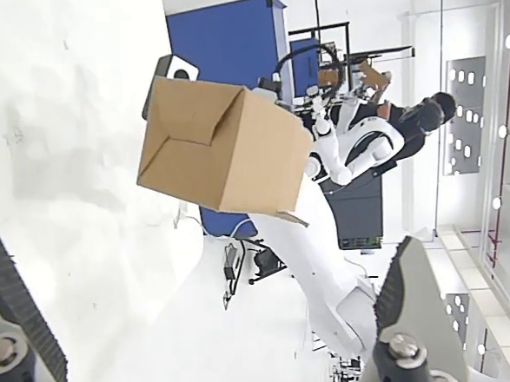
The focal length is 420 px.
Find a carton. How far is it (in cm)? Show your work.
Location: (222, 144)
Edges: (215, 210), (236, 85)
Span in pixels = √((236 − 215)² + (210 − 85)²) = 127 px
Actual span ≈ 8.1 cm
Distance = focal length × actual span / span in pixels = 420 × 8.1 / 127 = 26.8 cm
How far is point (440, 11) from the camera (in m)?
6.919
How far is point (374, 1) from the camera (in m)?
7.034
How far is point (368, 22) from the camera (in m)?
7.128
